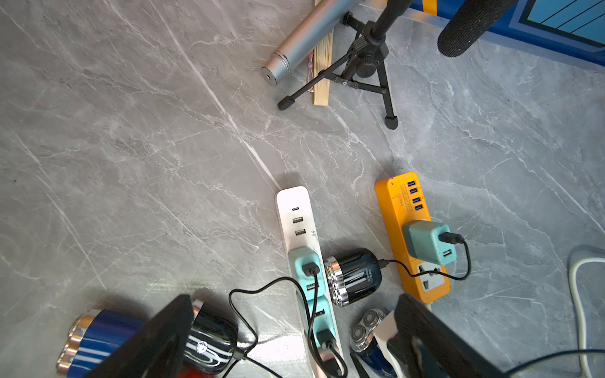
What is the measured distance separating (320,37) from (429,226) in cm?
25.8

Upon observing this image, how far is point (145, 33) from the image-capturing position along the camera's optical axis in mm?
267

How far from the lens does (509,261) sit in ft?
1.12

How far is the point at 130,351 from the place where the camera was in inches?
2.46

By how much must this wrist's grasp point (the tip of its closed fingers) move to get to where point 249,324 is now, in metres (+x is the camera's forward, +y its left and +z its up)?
(0.163, 0.057, -0.108)

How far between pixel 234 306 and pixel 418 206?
26.8cm

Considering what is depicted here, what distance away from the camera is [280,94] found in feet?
0.96

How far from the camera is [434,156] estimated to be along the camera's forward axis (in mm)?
333

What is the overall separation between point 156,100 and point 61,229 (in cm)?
17.0

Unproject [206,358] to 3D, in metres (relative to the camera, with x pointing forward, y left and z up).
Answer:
(0.220, 0.093, -0.169)

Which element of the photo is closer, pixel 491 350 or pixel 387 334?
pixel 387 334

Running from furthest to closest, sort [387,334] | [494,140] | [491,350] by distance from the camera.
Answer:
1. [494,140]
2. [491,350]
3. [387,334]

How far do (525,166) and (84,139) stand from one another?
25.75 inches

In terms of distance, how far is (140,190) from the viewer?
0.25 m

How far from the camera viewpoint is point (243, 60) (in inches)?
11.32

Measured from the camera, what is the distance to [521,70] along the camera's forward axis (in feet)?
1.26

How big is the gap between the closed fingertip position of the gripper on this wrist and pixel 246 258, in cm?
18.5

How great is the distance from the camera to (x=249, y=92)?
285 millimetres

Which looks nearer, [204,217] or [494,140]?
[204,217]

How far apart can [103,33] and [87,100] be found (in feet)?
0.27

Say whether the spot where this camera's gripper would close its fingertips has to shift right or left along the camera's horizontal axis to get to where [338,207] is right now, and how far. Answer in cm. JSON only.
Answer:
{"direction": "right", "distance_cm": 6.0}

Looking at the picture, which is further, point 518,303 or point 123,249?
point 518,303

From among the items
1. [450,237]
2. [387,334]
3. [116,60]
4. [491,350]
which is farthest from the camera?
[491,350]

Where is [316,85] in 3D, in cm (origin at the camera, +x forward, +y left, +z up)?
(29.6, -2.9, 13.1)

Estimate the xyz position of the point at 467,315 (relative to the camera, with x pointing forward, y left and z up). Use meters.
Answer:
(0.319, -0.259, -0.183)

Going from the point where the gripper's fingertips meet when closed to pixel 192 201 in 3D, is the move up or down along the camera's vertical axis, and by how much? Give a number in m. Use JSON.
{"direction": "up", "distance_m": 0.032}

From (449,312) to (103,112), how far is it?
52.7cm
